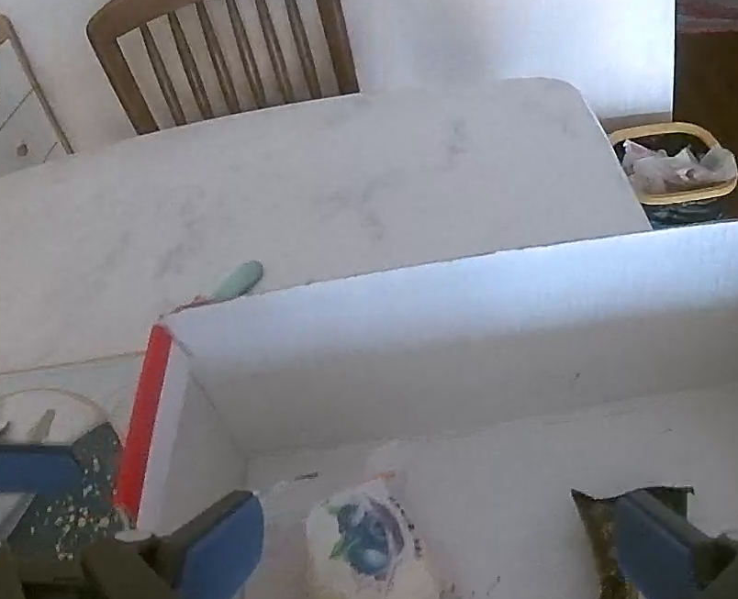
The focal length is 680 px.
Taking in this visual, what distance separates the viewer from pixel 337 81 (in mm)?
1201

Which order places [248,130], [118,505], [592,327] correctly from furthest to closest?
[248,130] > [592,327] > [118,505]

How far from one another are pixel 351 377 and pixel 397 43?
1028 millimetres

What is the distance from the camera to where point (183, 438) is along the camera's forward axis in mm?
280

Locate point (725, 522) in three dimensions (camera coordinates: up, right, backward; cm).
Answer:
(-9.8, 15.6, -26.2)

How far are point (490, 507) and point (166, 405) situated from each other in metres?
0.151

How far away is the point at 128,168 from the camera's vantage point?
615 mm

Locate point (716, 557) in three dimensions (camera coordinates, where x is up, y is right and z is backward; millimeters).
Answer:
(-38, 51, -88)

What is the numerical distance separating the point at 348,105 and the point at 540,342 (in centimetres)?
36.5

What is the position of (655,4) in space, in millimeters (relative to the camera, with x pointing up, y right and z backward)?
(551, 508, -1093)

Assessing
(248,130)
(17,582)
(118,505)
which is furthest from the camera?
(248,130)

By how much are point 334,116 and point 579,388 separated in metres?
0.360

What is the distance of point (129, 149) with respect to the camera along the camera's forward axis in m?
0.643

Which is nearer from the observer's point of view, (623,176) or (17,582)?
(17,582)

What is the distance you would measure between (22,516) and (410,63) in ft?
3.514

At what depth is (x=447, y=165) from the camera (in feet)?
1.631

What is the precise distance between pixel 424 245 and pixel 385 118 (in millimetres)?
169

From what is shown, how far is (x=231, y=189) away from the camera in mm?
542

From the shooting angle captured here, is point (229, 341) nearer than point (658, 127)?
Yes

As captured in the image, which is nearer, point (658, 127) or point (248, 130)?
point (248, 130)

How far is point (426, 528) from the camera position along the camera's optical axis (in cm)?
30.0

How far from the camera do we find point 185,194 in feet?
1.827

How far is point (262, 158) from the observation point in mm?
563
